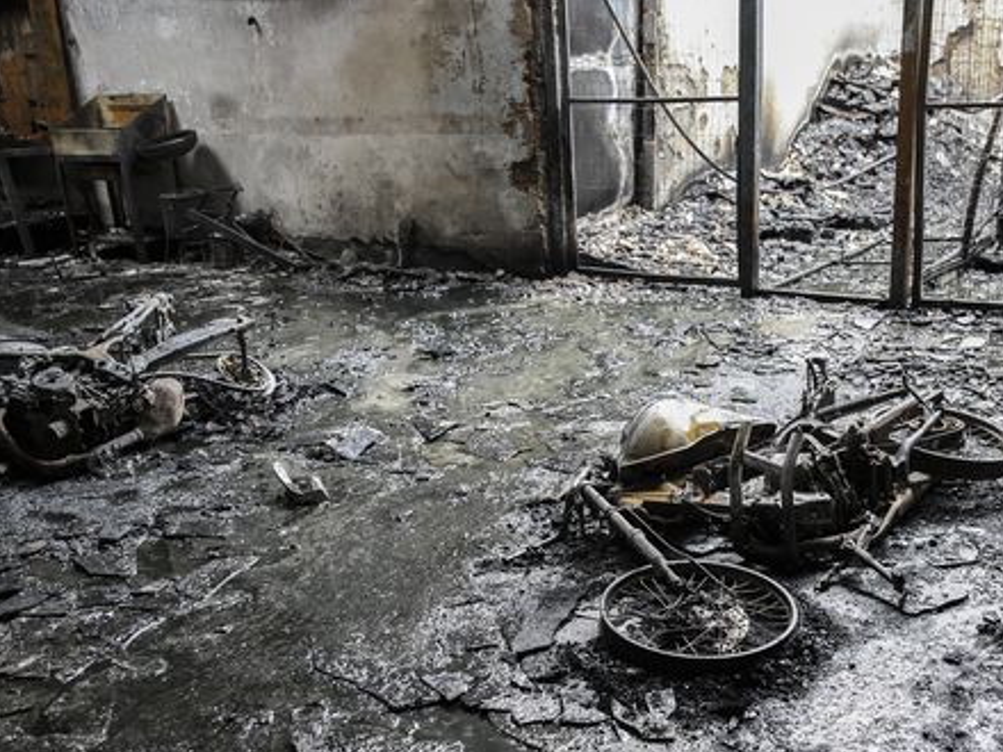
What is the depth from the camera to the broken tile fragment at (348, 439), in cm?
689.6
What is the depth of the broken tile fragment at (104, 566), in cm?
537.9
